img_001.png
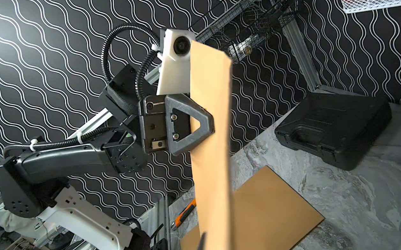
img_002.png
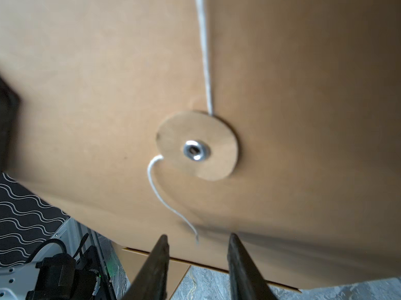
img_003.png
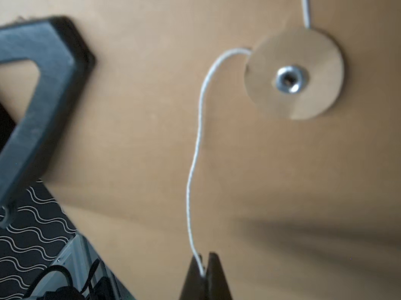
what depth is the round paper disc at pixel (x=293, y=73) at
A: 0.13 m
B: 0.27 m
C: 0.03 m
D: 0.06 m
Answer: D: 0.06 m
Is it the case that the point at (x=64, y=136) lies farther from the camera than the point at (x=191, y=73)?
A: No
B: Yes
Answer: B: Yes
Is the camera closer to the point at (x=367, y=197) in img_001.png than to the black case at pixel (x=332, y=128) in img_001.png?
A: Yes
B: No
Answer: A: Yes
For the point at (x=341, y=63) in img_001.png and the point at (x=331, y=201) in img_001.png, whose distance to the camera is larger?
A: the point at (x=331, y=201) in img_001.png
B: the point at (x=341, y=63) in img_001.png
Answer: B: the point at (x=341, y=63) in img_001.png
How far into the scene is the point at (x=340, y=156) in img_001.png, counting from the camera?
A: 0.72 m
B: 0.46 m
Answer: B: 0.46 m
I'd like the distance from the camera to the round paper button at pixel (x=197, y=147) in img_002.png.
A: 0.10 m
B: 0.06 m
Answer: B: 0.06 m
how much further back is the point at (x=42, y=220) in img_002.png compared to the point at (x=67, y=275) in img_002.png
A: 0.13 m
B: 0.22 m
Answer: B: 0.22 m
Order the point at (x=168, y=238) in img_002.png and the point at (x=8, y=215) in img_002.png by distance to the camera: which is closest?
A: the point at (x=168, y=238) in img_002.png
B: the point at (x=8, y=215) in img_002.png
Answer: A: the point at (x=168, y=238) in img_002.png
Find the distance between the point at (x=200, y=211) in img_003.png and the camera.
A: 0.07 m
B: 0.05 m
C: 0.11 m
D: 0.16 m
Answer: C: 0.11 m
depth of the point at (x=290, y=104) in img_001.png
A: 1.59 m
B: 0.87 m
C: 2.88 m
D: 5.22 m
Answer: B: 0.87 m
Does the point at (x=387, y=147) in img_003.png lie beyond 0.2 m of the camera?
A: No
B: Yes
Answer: A: No
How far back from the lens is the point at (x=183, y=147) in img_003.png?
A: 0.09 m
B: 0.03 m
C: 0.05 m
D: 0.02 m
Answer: A: 0.09 m
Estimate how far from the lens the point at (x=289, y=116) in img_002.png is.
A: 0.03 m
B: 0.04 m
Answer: B: 0.04 m
